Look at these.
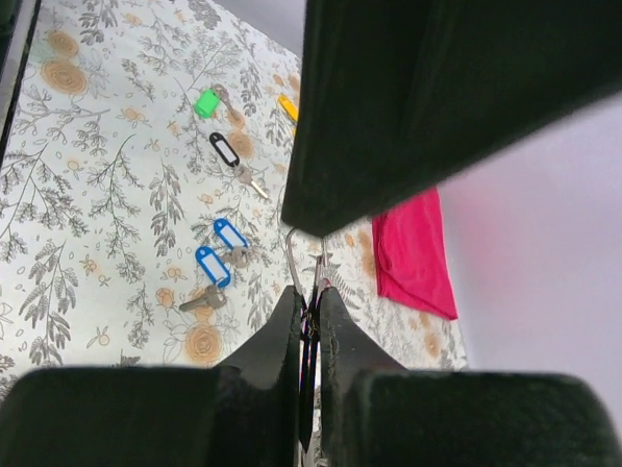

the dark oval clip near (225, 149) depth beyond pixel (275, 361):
16.6 in
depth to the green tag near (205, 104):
20.0 in
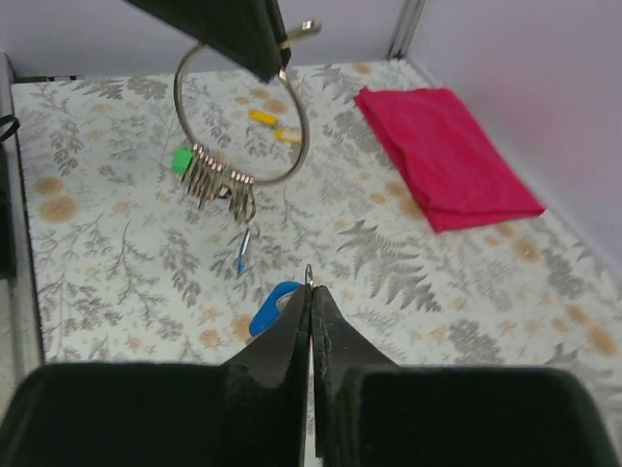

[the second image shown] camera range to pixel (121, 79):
24.8 in
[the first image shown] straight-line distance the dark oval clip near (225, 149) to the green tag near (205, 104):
2.4 in
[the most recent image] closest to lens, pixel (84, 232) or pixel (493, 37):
pixel (84, 232)
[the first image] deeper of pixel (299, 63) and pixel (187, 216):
pixel (299, 63)
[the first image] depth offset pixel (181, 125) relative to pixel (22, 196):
5.7 in
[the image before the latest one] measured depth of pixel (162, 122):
17.9 in
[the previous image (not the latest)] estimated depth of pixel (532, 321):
26.8 in
